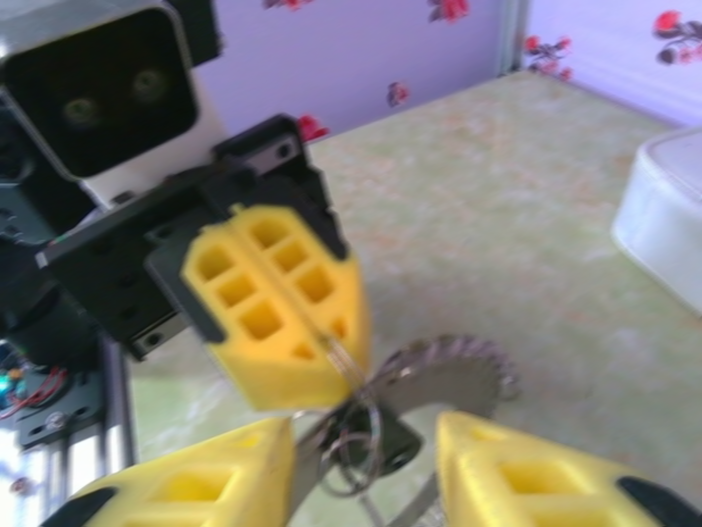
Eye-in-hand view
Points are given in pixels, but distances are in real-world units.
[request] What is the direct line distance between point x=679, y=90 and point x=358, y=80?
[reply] The actual distance between point x=679, y=90 and point x=358, y=80 is close to 459 mm.
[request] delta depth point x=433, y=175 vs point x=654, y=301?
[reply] The difference in camera distance, point x=433, y=175 minus point x=654, y=301, is 185 mm.
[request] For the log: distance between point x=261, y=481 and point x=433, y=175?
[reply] Measured point to point, point x=261, y=481 and point x=433, y=175 are 531 mm apart.
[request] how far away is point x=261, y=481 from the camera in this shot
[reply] From the viewpoint of this photo, point x=261, y=481 is 69 mm away.
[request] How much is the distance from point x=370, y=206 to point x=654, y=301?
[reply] The real-world distance between point x=370, y=206 and point x=654, y=301 is approximately 305 mm.
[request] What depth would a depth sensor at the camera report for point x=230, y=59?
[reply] From the look of it, point x=230, y=59 is 639 mm from the camera.
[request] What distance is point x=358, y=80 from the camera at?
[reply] From the look of it, point x=358, y=80 is 738 mm from the camera.
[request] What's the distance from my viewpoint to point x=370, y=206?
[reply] The image puts point x=370, y=206 at a depth of 536 mm.
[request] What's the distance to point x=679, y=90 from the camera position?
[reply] From the lens, point x=679, y=90 is about 570 mm away.
